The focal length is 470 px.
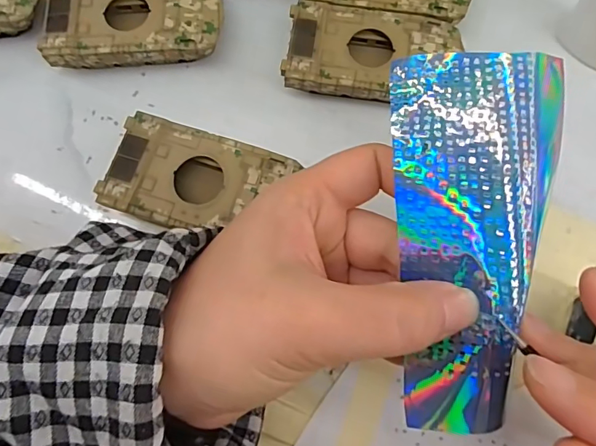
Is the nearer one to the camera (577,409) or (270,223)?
(577,409)

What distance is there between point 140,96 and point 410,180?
177mm

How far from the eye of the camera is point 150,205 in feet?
0.755

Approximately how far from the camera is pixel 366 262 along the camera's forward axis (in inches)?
7.09

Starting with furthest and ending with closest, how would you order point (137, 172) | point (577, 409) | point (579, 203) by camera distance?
1. point (579, 203)
2. point (137, 172)
3. point (577, 409)

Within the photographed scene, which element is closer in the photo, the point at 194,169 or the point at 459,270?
the point at 459,270

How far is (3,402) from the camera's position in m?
0.143

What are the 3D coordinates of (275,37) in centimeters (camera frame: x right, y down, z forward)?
(-1.3, -11.3, 26.9)

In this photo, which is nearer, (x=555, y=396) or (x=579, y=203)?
(x=555, y=396)

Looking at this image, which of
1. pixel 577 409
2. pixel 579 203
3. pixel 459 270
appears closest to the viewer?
pixel 577 409

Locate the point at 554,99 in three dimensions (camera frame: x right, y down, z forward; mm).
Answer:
(98, -48, 172)

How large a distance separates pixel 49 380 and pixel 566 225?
0.244m

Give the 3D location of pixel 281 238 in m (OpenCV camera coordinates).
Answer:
(-0.006, 0.004, 0.161)

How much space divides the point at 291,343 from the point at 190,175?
12.1 centimetres

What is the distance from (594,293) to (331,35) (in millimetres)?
171

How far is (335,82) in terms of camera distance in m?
0.242

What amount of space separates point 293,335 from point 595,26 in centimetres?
23.8

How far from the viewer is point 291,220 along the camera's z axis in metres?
0.165

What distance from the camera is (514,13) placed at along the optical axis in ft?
0.906

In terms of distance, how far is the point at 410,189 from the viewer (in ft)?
0.529

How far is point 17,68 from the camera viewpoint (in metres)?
0.271

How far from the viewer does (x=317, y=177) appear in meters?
0.172

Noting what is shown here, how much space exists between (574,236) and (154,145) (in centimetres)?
22.4
